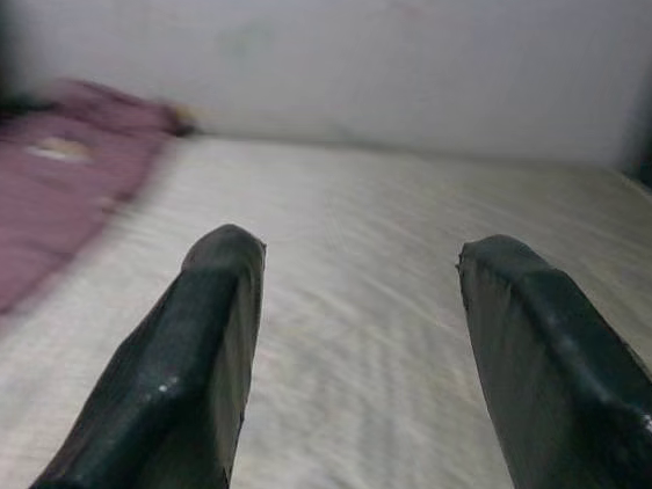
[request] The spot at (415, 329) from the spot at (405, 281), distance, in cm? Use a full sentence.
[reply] Taking depth into account, the spot at (415, 329) and the spot at (405, 281) are 12.4 centimeters apart.
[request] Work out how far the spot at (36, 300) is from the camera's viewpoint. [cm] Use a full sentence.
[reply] The spot at (36, 300) has a depth from the camera of 72.2 centimeters.
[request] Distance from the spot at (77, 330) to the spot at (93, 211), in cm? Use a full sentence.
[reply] The distance of the spot at (93, 211) from the spot at (77, 330) is about 31.6 centimeters.
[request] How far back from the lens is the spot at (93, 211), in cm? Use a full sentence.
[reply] The depth of the spot at (93, 211) is 91.2 centimeters.
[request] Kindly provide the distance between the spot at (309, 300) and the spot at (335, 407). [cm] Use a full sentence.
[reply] A straight line from the spot at (309, 300) to the spot at (335, 407) would be 21.3 centimeters long.
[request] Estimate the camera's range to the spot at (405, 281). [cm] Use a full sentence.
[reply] Judging by eye, the spot at (405, 281) is 83.3 centimeters from the camera.
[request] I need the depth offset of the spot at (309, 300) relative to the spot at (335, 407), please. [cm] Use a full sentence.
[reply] Measured from the camera, the spot at (309, 300) sits behind the spot at (335, 407) by 17.7 centimeters.
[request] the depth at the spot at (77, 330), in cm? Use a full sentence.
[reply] From where the picture was taken, the spot at (77, 330) is about 67.7 centimeters away.
